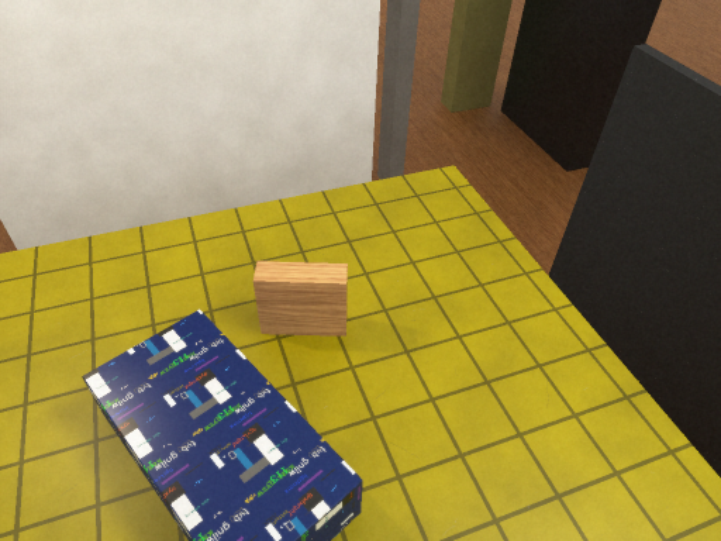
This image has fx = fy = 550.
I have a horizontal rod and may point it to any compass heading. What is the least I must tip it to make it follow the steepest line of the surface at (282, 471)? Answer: roughly 0°
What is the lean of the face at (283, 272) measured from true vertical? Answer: roughly 90°
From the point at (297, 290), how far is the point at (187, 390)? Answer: roughly 5 inches
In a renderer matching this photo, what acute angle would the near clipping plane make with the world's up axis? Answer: roughly 44°
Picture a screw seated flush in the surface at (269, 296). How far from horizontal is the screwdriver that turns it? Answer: roughly 0°
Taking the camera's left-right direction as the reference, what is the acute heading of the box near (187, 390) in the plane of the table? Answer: roughly 47°
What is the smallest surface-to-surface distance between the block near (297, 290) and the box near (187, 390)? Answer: roughly 2 inches
